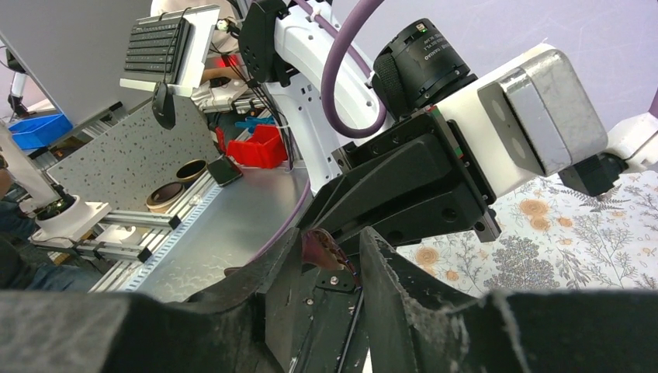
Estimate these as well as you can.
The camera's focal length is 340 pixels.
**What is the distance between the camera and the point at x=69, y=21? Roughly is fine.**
71 in, roughly.

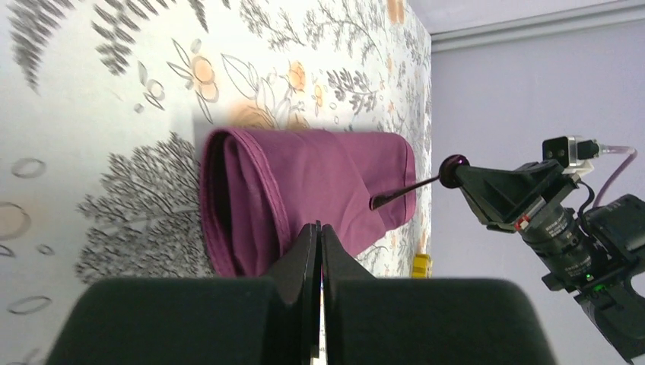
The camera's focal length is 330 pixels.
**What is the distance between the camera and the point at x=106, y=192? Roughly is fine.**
4 in, roughly.

